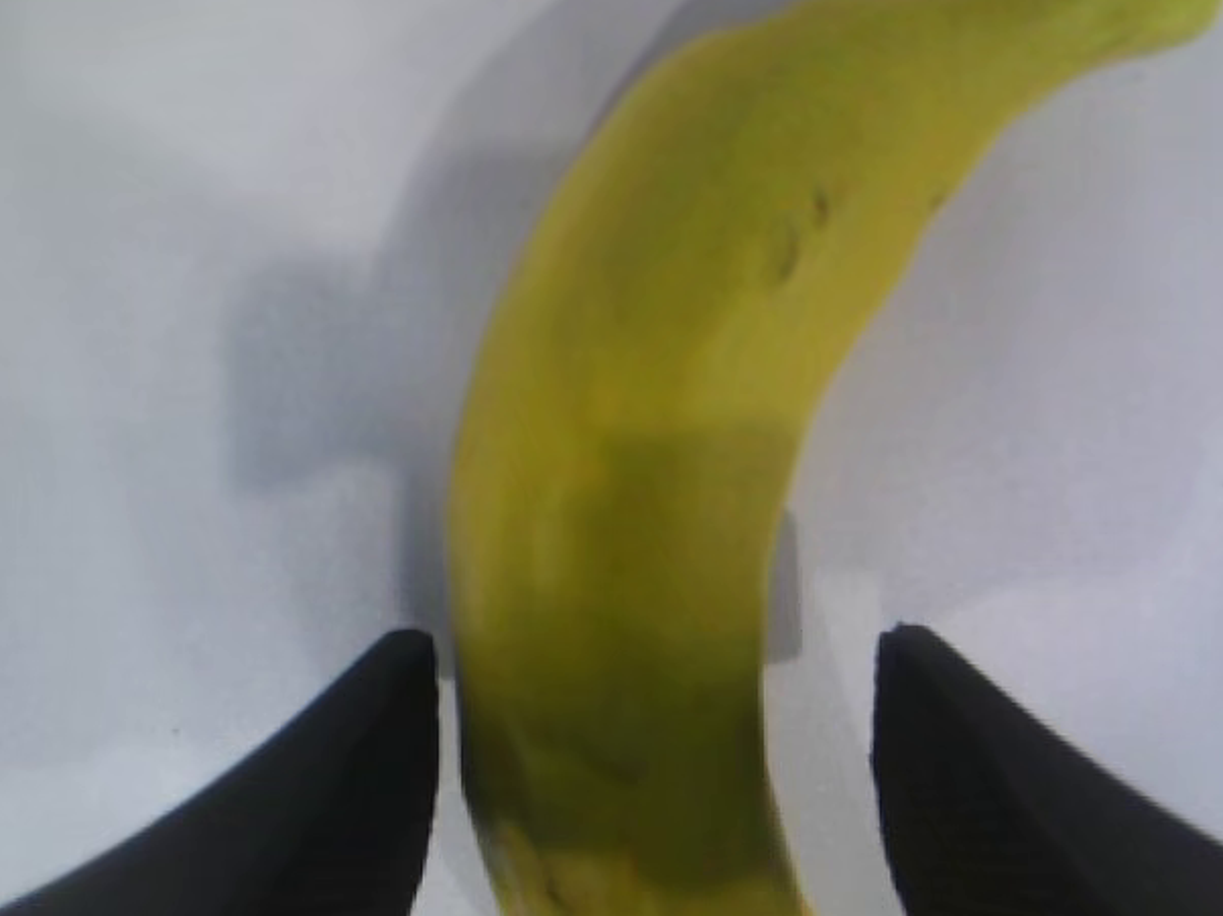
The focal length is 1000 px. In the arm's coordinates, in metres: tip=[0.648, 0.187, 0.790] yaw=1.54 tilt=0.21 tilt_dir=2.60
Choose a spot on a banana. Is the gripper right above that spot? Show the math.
Banana: at (712, 254)
Where the gripper would land: (658, 697)
Gap right in the image ~ 0.001 m
Gap up in the image ~ 0.053 m
Image right, in the arm's axes = (cos(yaw), sin(yaw)) = (cos(1.54), sin(1.54)) = (0.031, 1.000)
Image up, in the arm's axes = (-sin(yaw), cos(yaw)) = (-1.000, 0.031)
Move = gap right * image right + gap up * image up = 0.001 * (0.031, 1.000) + 0.053 * (-1.000, 0.031) = (-0.053, 0.003) m
New position = tip + move = (0.648, 0.187) + (-0.053, 0.003) = (0.595, 0.190) m
Distance to move = sqrt((-0.053)**2 + 0.003**2) = 0.053 m
Lined up (within 0.02 m)? 0.053 >= 0.02, so no
